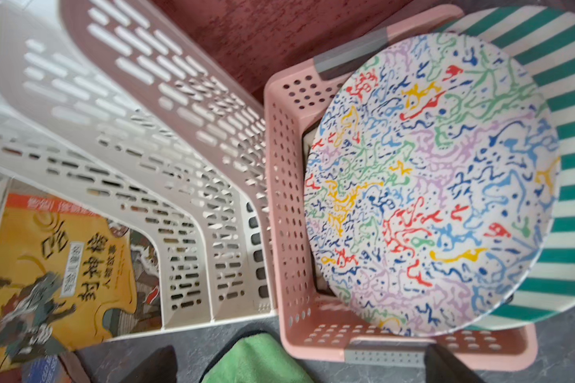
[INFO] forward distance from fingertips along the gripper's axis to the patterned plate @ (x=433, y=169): 0.163 metres
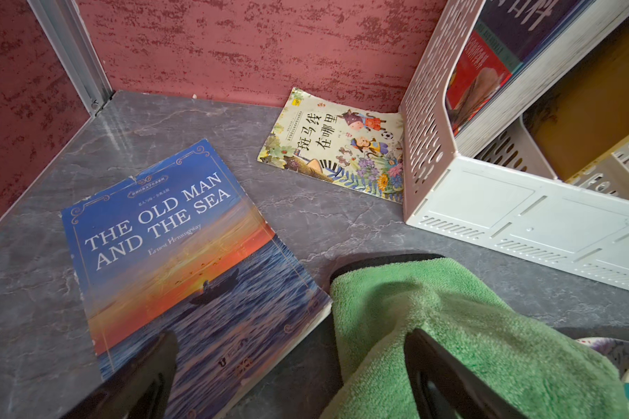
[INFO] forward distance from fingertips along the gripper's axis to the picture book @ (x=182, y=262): 0.091 metres
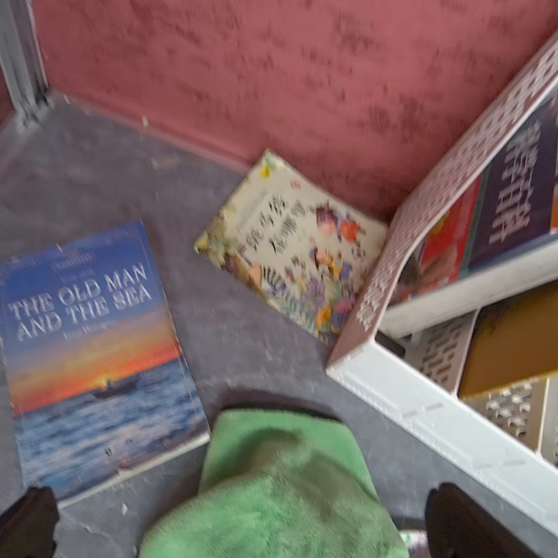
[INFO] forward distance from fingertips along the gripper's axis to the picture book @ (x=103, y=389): 0.197 metres
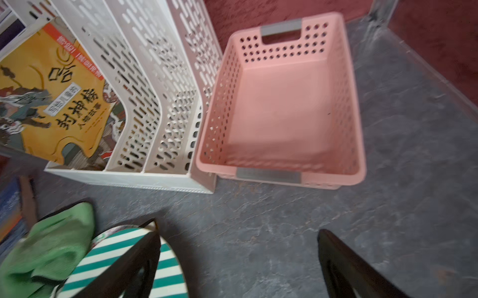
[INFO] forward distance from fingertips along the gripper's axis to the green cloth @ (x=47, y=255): 0.107 metres
